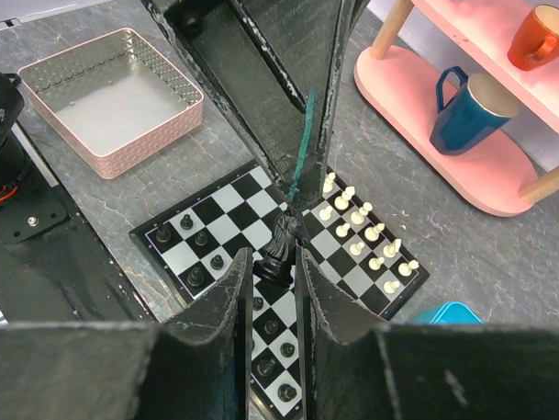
What is the distance between the camera and pixel column 478, row 174?
Answer:
Roughly 23.0 in
Relative to pixel column 75, row 251, how far back does pixel column 375, row 119 sit?
Answer:
Roughly 8.6 in
What is the depth value of pixel column 114, row 270?
Answer:
Roughly 16.2 in
is the camera less than 60 in away from pixel column 535, row 138
Write 1 for yes and 0 for no.
Answer:
1
Compute the depth of pixel column 15, row 11 in camera coordinates.
Answer:
Roughly 22.4 in
